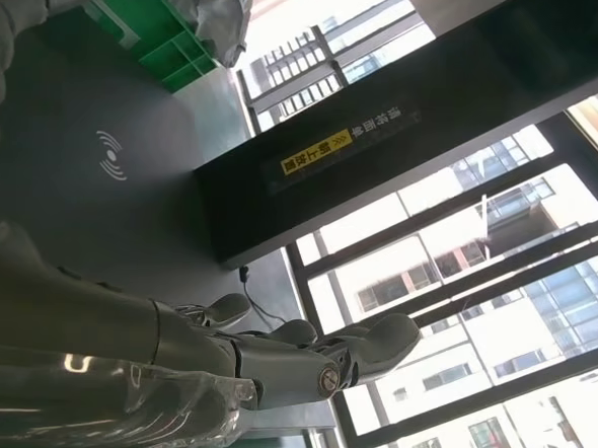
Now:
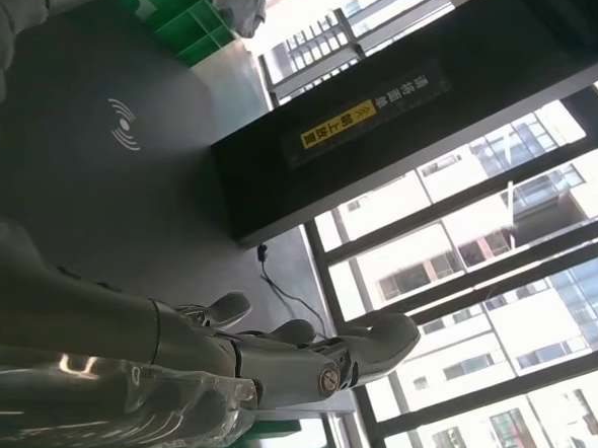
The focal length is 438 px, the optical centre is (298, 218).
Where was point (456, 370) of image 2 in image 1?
[435, 380]
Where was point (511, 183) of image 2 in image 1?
[485, 197]
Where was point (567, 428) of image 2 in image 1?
[543, 435]
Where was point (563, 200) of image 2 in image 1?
[534, 211]
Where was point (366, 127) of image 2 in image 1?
[343, 155]
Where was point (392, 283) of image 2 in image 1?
[371, 294]
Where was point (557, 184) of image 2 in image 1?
[529, 196]
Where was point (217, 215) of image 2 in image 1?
[200, 239]
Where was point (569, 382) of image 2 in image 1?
[544, 390]
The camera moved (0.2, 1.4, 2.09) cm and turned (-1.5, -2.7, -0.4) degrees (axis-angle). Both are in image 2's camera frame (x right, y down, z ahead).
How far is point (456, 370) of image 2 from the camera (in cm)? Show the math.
Same point in image 1: (435, 380)
Lens distortion: small
Corrected for the turn = (435, 380) rotated by (1.5, 2.7, 0.4) degrees = (455, 371)
Shift in x = 455 - 456 = -1 px, too small to triangulate
Depth ≈ 283.8 cm
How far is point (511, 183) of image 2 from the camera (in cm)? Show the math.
Same point in image 1: (485, 197)
Lens distortion: small
Corrected for the turn = (485, 197) rotated by (1.5, 2.7, 0.4) degrees = (510, 186)
Shift in y = 186 - 183 = 3 px, too small to triangulate
Depth ≈ 307.9 cm
